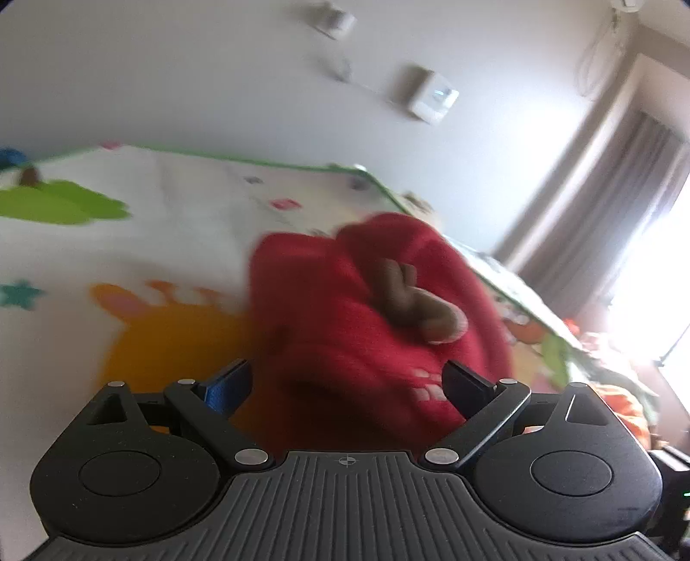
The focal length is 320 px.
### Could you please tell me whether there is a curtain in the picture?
Yes, there is.

### How far is the point at (434, 97) away from the spot at pixel (178, 331)? Reply in plain English.
Estimated: 0.994 m.

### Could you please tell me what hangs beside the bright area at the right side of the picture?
A grey curtain.

### What is the Euclidean distance between the spot at pixel (546, 509) and the plain white wall at (216, 77)? Reply in plain English.
Estimated: 0.868 m.

### Is the spot at pixel (492, 104) more remote from the camera than the plain white wall at (216, 77)? (yes/no)
Yes.

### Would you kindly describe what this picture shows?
A black two-fingered gripper is in front of a bunched-up red cloth item on a white mat printed with colourful cartoon pictures, with a pale wall and a curtain in the background.

